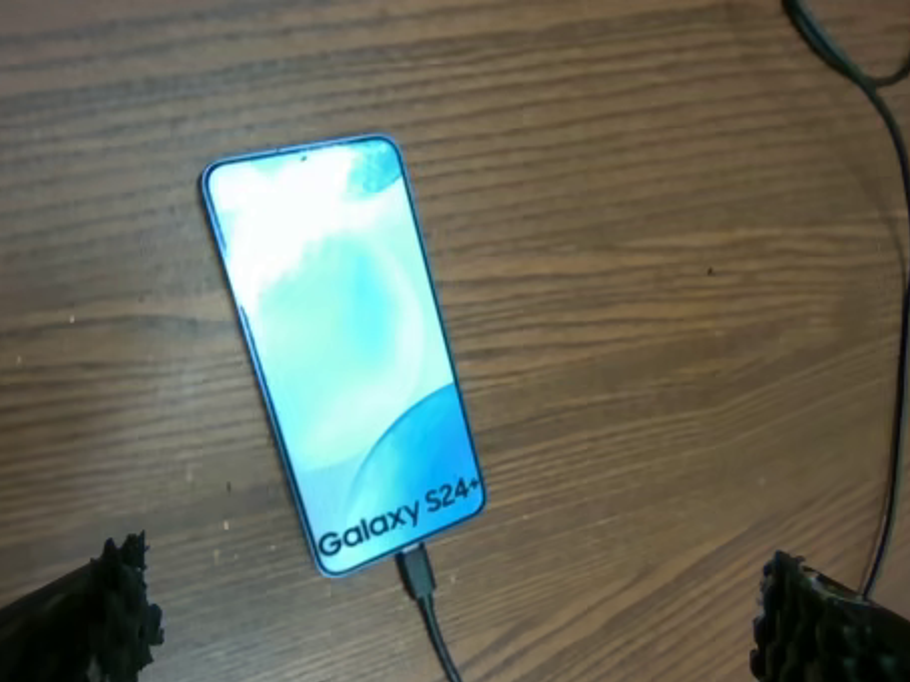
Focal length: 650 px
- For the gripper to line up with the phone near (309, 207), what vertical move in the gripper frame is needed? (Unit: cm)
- up 1.8 cm
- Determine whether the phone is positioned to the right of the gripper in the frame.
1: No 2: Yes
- 1: No
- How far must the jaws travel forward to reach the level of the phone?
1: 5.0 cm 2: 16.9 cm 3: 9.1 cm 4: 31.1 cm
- 2: 16.9 cm
